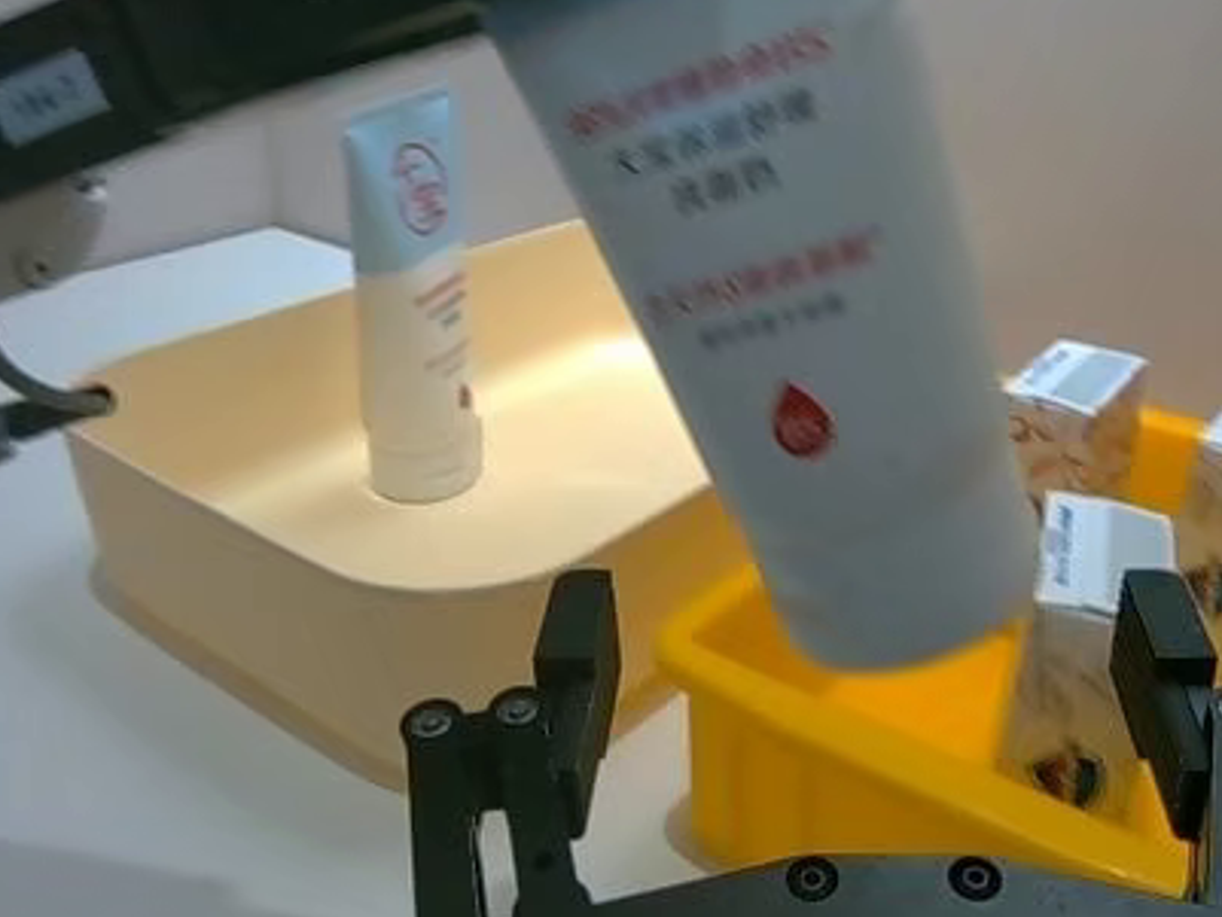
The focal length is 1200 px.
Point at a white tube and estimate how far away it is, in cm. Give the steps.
Position in the image: (400, 147)
Edge pixels: (396, 101), (427, 502)
Apparent size = √((427 − 396)² + (502 − 101)²) = 402 px
True size ≈ 17.4 cm
Depth = focal length × true size ÷ apparent size = 1200 × 17.4 ÷ 402 = 51.9 cm
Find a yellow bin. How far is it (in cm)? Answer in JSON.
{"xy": [812, 757], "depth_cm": 29.6}
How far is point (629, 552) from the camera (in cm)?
37.3
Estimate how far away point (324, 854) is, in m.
0.347
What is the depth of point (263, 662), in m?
0.394
